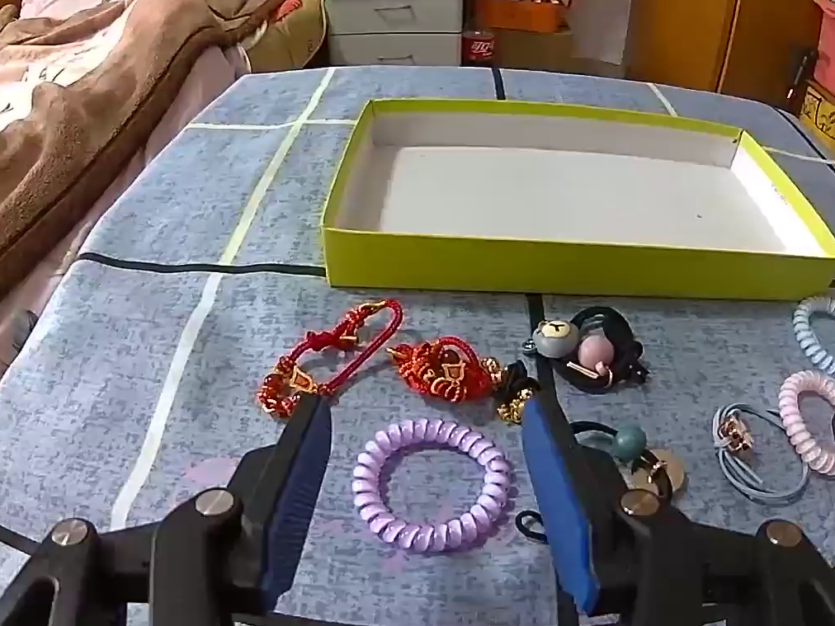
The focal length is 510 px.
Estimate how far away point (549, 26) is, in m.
1.480
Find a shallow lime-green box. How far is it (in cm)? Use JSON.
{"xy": [447, 195], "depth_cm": 29.3}
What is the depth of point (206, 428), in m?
0.181
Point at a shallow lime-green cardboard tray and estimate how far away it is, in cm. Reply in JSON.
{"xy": [360, 259], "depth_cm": 22.4}
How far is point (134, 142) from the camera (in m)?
0.577
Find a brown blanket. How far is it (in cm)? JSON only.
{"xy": [2, 185], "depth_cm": 44.4}
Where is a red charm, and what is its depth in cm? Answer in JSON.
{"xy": [287, 374], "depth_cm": 19.7}
